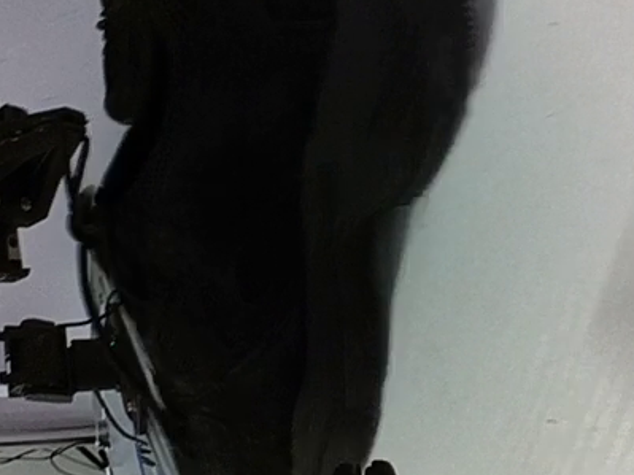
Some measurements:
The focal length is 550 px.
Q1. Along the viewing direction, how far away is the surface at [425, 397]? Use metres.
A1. That's 0.188 metres.

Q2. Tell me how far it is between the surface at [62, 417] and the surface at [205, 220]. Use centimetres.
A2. Best guess: 81.6 centimetres.

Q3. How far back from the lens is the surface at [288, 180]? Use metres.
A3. It's roughly 0.156 metres from the lens.

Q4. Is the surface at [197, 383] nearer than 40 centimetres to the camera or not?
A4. yes

